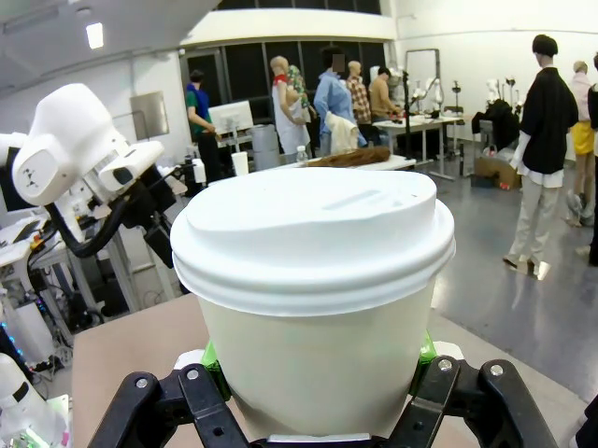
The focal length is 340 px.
Input: Let me know the depth of the surface at <39, 73>. Measure in meters. Answer in JSON.
Output: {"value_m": 3.83}
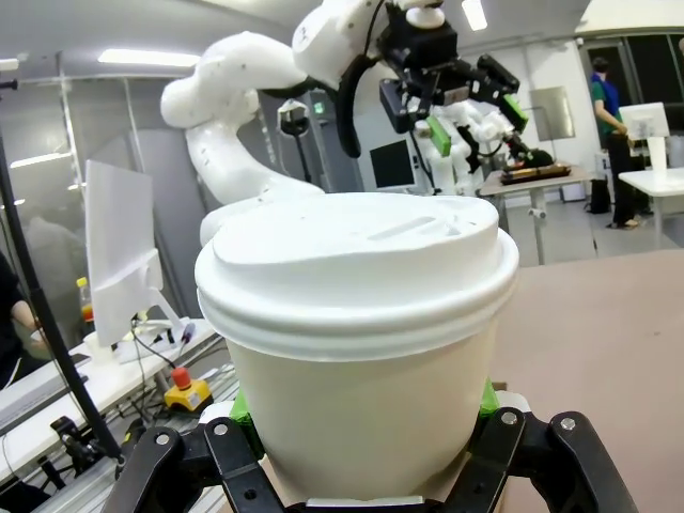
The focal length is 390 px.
Input: Let me know the depth of the surface at <509, 82>. Measure in meters. Answer in JSON.
Output: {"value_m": 0.36}
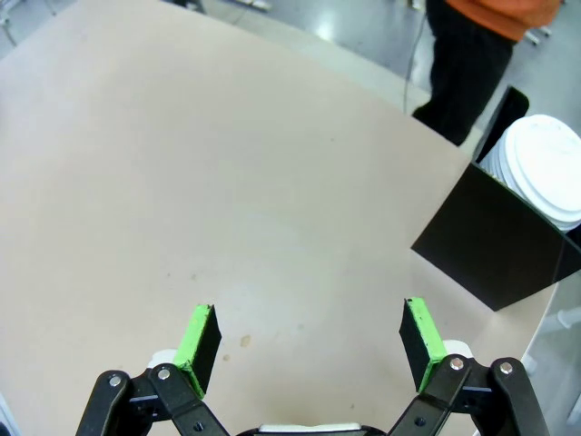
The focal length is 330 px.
Input: Let me know the depth of the surface at <537, 422>. Measure in meters. Answer in JSON.
Output: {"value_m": 0.07}
